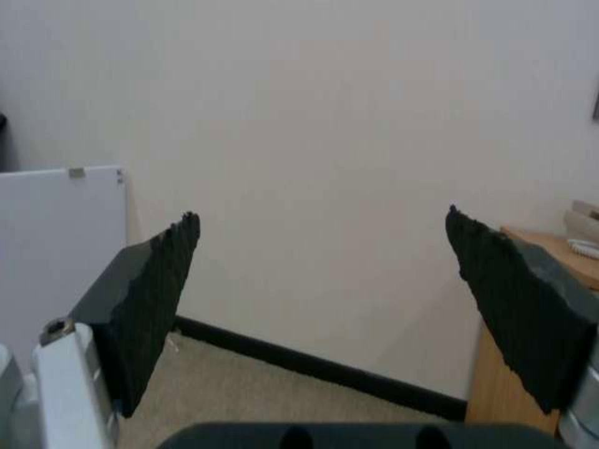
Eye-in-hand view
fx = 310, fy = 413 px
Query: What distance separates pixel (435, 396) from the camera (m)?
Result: 0.87m
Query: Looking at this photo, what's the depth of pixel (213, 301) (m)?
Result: 1.01m
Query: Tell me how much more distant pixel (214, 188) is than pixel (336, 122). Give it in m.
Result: 0.13m
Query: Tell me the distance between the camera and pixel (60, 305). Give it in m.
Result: 0.83m
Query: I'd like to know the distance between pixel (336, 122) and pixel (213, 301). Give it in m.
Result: 0.59m
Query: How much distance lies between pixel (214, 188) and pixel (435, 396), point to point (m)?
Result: 0.80m
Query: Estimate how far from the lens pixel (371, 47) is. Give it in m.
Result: 0.76m
